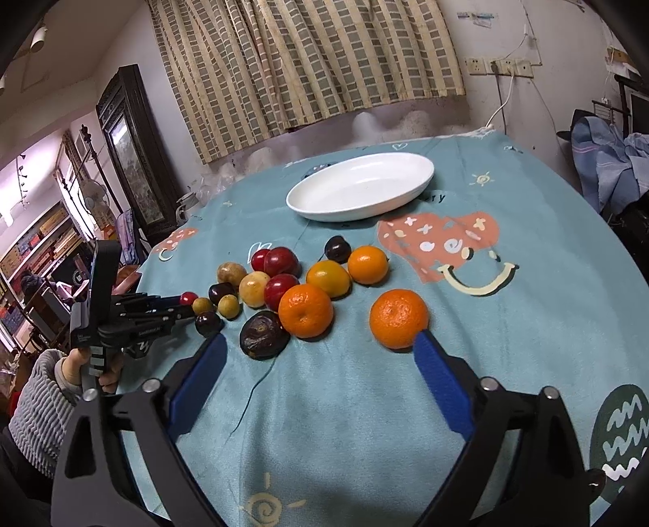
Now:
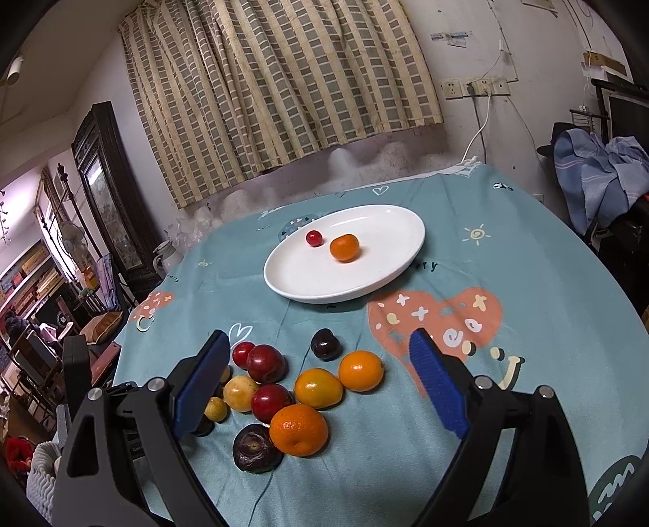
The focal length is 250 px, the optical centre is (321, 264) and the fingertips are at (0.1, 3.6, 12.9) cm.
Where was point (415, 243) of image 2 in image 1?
[425, 176]
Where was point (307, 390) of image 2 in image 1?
[317, 277]
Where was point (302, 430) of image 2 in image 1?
[308, 303]
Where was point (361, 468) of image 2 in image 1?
[361, 347]
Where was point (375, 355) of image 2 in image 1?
[381, 250]
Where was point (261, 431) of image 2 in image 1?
[270, 315]
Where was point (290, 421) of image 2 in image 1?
[297, 294]
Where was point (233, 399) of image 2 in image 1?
[247, 290]
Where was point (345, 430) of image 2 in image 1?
[349, 314]
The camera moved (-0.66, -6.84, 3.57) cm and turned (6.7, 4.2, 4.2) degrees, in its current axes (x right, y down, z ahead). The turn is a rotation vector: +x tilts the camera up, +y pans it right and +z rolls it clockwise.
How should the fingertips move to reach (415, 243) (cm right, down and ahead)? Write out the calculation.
In image 1: (425, 176)
Lens distortion: too large to triangulate
Estimated depth ≈ 32.5 cm
Right of the camera ≈ 12.8 cm
Down from the camera ≈ -3.0 cm
From the fingertips = (right, down, depth) - fingertips = (12.8, -3.0, 32.5) - (0.1, 3.6, 12.9) = (12.7, -6.6, 19.6) cm
Would closing now pinch that exact spot? no
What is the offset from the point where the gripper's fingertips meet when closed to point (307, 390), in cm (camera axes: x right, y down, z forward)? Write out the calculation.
In image 1: (317, 277)
Lens distortion: too large to triangulate
Estimated depth ≈ 19.1 cm
Right of the camera ≈ -1.2 cm
Down from the camera ≈ 10.6 cm
From the fingertips = (right, down, depth) - fingertips = (-1.2, 10.6, 19.1) - (0.1, 3.6, 12.9) = (-1.3, 7.0, 6.2) cm
Would closing now pinch that exact spot? no
